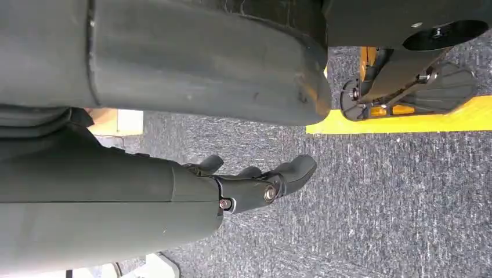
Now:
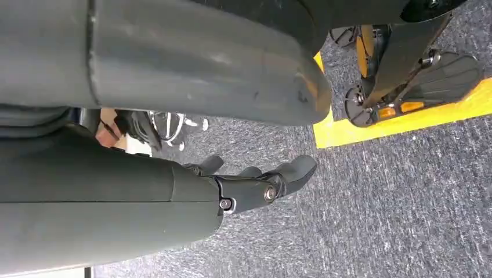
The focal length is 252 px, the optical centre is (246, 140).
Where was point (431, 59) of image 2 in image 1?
[428, 76]
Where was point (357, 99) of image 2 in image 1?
[353, 94]
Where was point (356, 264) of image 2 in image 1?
[321, 244]
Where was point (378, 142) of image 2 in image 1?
[364, 137]
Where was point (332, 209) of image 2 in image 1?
[309, 192]
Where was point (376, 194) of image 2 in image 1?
[352, 185]
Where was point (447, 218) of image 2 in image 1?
[409, 217]
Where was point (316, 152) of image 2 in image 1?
[304, 136]
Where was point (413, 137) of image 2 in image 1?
[398, 139]
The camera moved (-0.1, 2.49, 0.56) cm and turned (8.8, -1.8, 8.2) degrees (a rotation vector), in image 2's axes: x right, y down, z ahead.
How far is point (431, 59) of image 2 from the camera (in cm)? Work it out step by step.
Same point in image 1: (428, 76)
Lens distortion: small
Corrected for the turn = (428, 76) rotated by (-8.8, 1.8, -8.2) degrees = (426, 90)
Disparity in y = 90 - 59 = 31 px
Pixels from centre = 90 - 140 = -50 px
Depth = (focal length * move down - pixels from centre * move ahead) / disparity = (252 * 2.49 - (-50) * 0.56) / 31 = (627.48 - (-28)) / 31 = 655.48 / 31 = 21.1 cm
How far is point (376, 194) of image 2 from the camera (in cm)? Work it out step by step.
Same point in image 1: (352, 185)
Lens distortion: small
Corrected for the turn = (352, 185) rotated by (-8.8, 1.8, -8.2) degrees = (374, 210)
Disparity in y = 210 - 194 = 16 px
Pixels from centre = 210 - 140 = 70 px
Depth = (focal length * move down - pixels from centre * move ahead) / disparity = (252 * 2.49 - 70 * 0.56) / 16 = (627.48 - 39.2) / 16 = 588.28 / 16 = 36.8 cm
